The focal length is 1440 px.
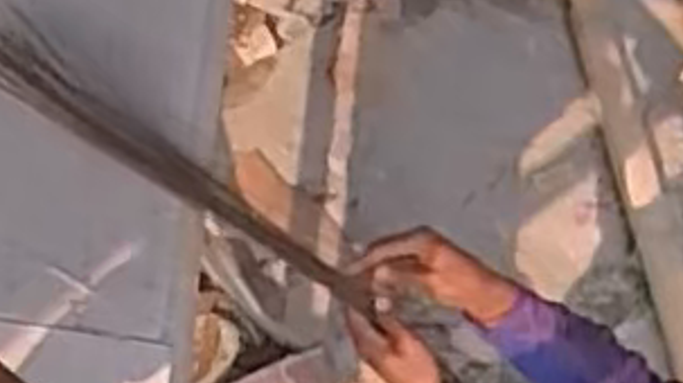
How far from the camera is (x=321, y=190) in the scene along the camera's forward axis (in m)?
2.82

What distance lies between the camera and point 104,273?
4.620 feet

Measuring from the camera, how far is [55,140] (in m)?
1.42

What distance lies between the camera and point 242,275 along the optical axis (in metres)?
2.84

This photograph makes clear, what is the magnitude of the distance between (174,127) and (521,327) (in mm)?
441

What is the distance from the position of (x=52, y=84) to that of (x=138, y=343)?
0.28 m

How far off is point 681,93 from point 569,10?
10.77 inches

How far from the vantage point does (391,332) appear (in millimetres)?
1532

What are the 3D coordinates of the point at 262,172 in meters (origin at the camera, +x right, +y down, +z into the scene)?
(-0.158, -0.038, 2.873)

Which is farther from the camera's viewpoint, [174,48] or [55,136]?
[174,48]

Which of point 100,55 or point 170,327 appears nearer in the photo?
point 170,327

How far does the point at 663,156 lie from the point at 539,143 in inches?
9.31

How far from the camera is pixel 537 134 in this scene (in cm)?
294.3

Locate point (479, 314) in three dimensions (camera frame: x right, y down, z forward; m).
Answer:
(0.142, 0.129, 1.541)

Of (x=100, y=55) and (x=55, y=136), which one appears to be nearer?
(x=55, y=136)

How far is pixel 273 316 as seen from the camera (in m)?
2.83

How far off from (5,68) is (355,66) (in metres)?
1.46

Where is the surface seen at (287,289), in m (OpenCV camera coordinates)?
(-0.106, 0.190, 2.803)

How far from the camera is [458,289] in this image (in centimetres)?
151.9

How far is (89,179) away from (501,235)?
1565 mm

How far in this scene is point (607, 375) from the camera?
162.2 centimetres
